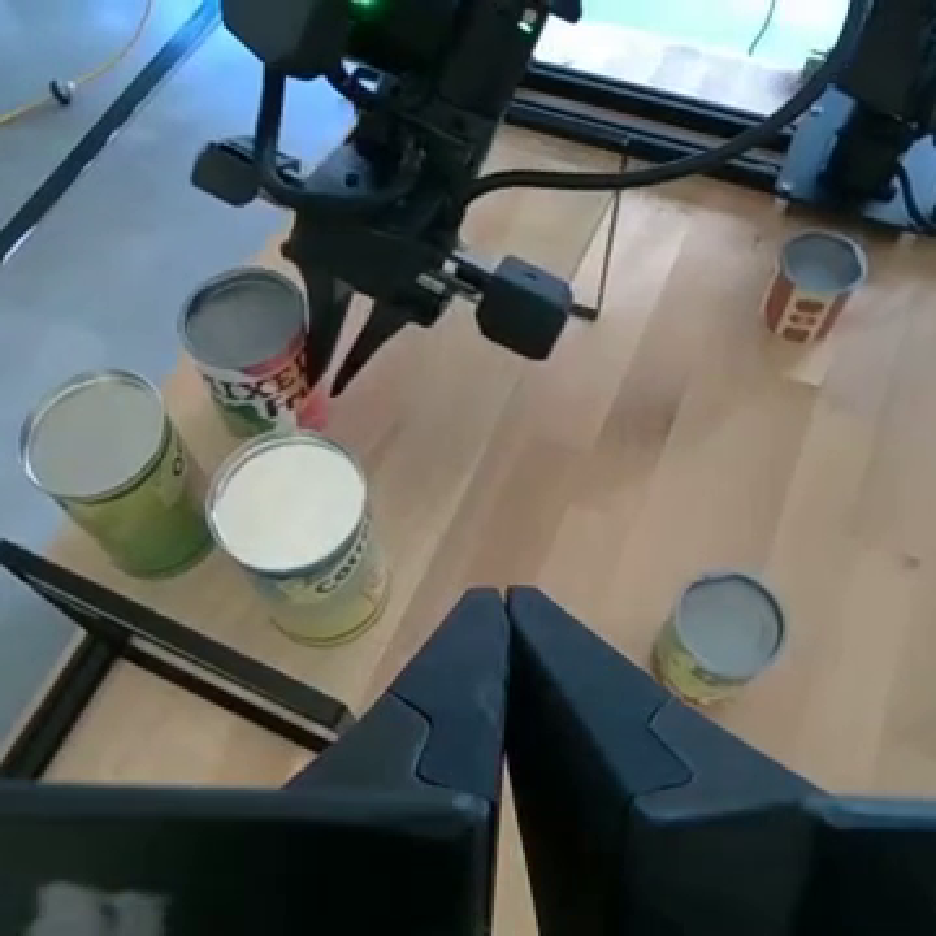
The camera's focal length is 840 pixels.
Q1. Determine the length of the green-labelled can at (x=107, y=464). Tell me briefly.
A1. Measured end to end, the green-labelled can at (x=107, y=464) is approximately 4.3 inches.

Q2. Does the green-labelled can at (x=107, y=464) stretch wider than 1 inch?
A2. Yes.

